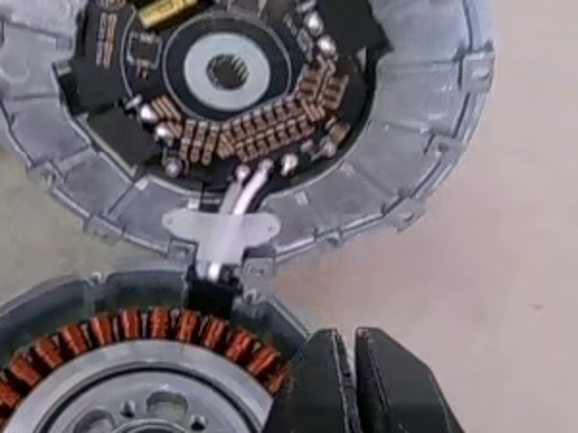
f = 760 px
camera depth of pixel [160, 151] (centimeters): 14.6
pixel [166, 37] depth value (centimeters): 13.5
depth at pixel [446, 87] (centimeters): 13.6
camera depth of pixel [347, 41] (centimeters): 13.4
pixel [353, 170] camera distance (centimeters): 14.6
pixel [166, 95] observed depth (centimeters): 14.1
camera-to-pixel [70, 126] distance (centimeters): 14.1
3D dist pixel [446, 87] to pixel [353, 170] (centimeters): 2.3
